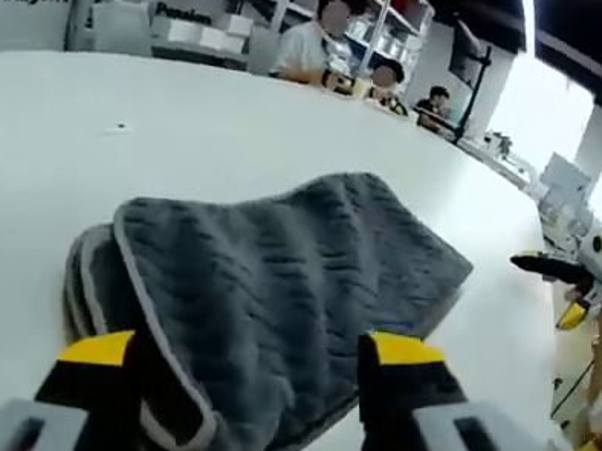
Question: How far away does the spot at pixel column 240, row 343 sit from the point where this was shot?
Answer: Roughly 0.148 m.

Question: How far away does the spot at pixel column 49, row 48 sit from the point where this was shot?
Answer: Roughly 1.542 m.

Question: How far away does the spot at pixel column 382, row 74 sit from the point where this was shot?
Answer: Roughly 2.378 m.

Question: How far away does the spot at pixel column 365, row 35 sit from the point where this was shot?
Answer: Roughly 3.261 m.

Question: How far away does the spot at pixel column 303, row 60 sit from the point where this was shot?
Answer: Roughly 1.429 m.

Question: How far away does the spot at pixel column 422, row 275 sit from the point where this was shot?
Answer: Roughly 0.277 m.

